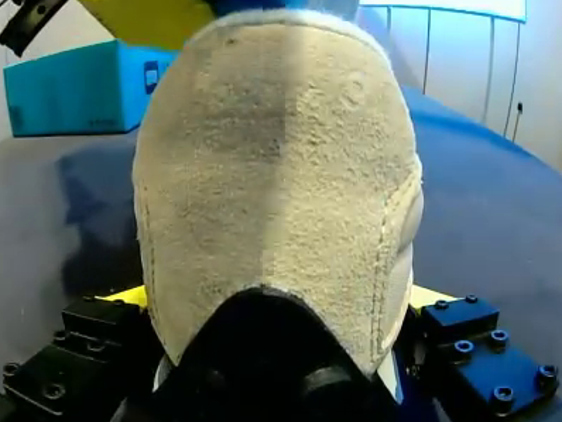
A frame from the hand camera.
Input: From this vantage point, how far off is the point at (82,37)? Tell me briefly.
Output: 1748mm from the camera.
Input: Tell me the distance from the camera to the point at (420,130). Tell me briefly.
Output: Roughly 425mm from the viewpoint.
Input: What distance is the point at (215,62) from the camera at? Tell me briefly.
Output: Roughly 62mm from the viewpoint.
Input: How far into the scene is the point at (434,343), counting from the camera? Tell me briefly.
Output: Its depth is about 73mm.
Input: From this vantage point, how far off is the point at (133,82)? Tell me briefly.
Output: Around 385mm.
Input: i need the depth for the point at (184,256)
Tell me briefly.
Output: Looks like 69mm.
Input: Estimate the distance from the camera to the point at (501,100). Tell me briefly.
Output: About 1759mm from the camera.
